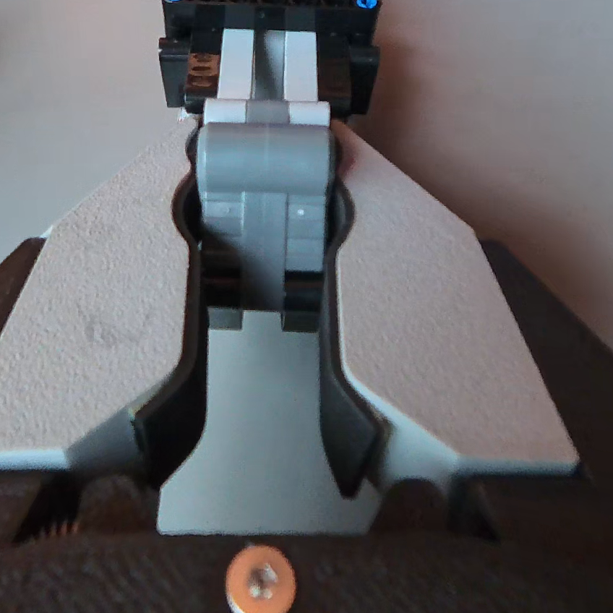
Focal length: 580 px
Which is nearest the camera out of the point at (x=551, y=499) and the point at (x=254, y=379)?
the point at (x=551, y=499)

Tell me the distance from the camera to the point at (x=133, y=543). A rough figure will do. Don't use digits.
two inches

Quick one: depth of the point at (x=28, y=67)? A rough figure will do. Don't use digits.
ten inches

Are the camera and the point at (x=256, y=471) less than 5 inches apart? Return a boolean.
false

depth of the point at (x=560, y=471)
A rough figure will do. Don't use digits.
three inches

